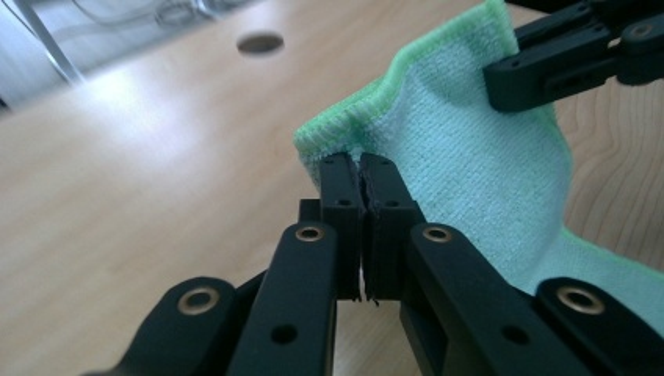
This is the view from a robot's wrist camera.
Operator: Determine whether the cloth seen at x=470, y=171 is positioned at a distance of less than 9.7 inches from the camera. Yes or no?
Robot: yes
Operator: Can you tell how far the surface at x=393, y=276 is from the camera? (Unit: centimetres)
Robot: 8.2
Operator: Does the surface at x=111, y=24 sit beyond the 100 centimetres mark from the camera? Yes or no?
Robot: yes
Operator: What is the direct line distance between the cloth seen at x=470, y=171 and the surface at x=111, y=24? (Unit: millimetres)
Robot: 2115
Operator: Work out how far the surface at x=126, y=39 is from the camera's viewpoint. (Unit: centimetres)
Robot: 159.8
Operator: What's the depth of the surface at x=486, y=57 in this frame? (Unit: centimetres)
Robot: 12.9
